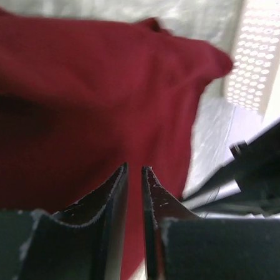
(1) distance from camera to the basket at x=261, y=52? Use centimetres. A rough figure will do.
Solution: About 38 cm
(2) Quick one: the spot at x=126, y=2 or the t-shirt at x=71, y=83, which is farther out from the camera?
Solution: The spot at x=126, y=2
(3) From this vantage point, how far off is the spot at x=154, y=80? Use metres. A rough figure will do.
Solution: About 0.19 m
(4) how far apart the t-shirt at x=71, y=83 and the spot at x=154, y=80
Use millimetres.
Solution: About 82 mm
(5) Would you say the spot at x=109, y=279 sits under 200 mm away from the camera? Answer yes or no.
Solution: Yes
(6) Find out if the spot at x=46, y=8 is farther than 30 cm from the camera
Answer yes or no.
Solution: No
